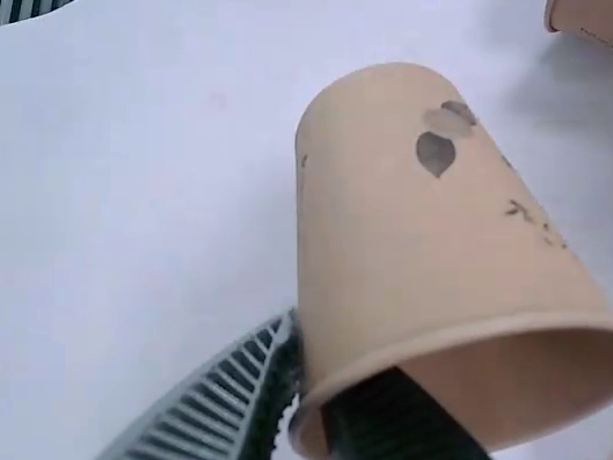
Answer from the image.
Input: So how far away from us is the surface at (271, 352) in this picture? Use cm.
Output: 11.6 cm
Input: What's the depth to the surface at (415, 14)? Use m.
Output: 0.320 m
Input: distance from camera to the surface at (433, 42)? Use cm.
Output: 30.9 cm
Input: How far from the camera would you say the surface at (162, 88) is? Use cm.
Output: 40.2 cm
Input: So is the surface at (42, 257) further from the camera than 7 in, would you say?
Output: yes
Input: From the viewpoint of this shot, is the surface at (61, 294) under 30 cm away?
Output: no
